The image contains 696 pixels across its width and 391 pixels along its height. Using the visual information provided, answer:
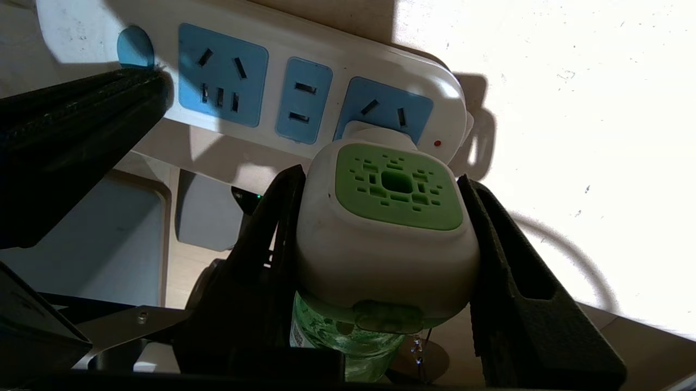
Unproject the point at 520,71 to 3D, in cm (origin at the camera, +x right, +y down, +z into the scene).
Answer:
(7.7, -5.6, 15.7)

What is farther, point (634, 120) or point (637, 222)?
point (637, 222)

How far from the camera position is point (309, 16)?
14.8 centimetres

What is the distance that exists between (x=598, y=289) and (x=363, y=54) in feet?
0.76

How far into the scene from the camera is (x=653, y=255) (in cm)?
21.9

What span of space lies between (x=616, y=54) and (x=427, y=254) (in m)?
0.14

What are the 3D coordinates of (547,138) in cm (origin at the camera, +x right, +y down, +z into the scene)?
(10.0, -2.9, 17.6)

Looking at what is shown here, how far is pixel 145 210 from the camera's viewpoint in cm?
105.8

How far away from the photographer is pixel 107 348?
294 mm

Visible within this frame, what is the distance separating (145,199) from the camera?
1.08 meters

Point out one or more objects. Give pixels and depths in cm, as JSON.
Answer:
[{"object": "small red indicator", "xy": [437, 144], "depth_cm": 14.8}, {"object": "power strip", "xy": [321, 71], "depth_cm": 13.6}]

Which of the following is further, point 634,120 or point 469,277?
point 634,120

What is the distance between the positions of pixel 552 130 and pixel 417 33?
0.277 feet

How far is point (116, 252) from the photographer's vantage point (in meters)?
0.92

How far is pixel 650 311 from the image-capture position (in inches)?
9.86

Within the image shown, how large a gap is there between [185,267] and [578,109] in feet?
4.79

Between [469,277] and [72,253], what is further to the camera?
[72,253]

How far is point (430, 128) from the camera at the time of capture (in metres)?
0.14
